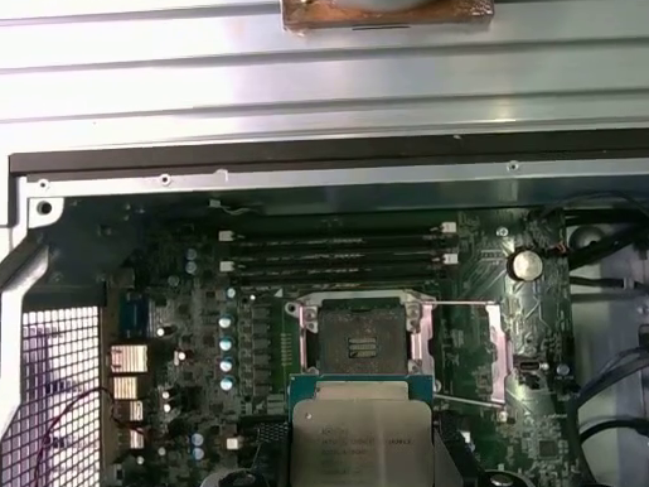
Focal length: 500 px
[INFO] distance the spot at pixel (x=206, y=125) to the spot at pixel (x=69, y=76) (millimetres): 114
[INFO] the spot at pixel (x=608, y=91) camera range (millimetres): 367
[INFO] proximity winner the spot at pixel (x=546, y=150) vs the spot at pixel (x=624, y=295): spot at pixel (x=546, y=150)
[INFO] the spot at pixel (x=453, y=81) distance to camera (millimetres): 373
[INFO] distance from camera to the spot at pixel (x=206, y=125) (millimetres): 378
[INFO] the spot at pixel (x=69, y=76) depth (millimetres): 384
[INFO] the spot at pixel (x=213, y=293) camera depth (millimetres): 344
